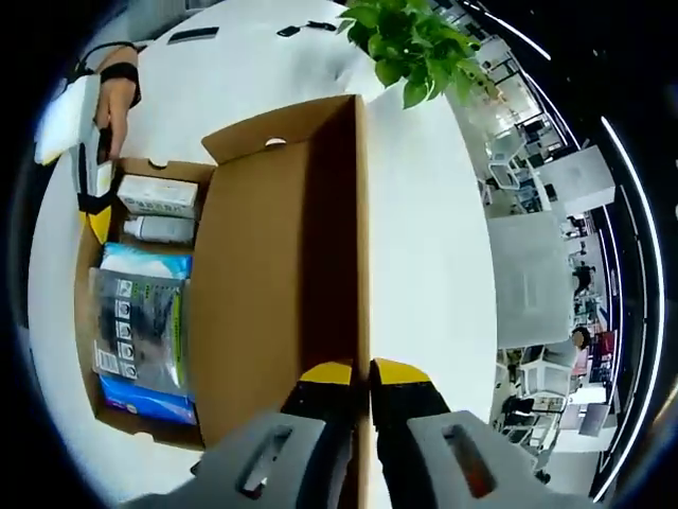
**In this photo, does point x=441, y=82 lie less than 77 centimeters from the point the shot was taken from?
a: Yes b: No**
a

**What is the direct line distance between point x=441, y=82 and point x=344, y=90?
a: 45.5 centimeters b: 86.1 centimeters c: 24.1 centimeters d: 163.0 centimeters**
c

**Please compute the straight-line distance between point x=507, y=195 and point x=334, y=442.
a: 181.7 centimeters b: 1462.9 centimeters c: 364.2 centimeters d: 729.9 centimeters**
c

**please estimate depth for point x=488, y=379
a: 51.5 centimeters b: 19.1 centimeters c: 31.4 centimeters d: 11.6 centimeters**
a

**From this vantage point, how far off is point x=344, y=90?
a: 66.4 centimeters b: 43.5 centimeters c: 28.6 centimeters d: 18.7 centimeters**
b

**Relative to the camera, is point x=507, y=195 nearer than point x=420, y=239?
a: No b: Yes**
a

